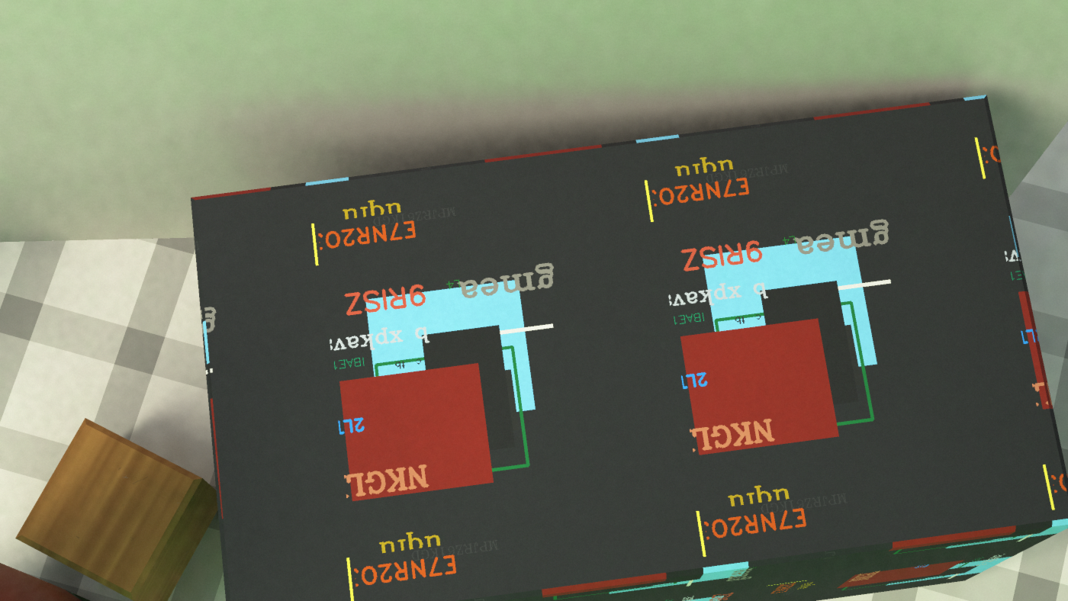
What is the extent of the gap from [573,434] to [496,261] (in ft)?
0.097

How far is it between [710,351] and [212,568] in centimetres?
12.1

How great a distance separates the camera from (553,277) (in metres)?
0.281

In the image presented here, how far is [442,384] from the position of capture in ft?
0.907

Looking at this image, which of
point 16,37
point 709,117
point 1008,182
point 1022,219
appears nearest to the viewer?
point 16,37

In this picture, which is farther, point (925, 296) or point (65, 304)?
point (65, 304)

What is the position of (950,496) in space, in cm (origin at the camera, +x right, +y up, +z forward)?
(6.2, -2.9, 27.1)

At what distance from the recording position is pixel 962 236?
0.282m

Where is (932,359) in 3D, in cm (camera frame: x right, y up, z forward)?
(6.1, -0.9, 27.6)

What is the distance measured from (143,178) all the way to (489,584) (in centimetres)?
10.9

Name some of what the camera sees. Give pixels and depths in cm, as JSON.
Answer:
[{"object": "cube", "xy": [120, 515], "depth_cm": 32.6}]

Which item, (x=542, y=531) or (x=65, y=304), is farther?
(x=65, y=304)

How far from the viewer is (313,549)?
0.886ft

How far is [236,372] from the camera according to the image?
27.7 cm

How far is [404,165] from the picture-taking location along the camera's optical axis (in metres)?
0.326

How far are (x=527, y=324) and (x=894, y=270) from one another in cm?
5.7

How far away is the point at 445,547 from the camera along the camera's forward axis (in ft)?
0.886

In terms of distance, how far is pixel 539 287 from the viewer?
280 mm
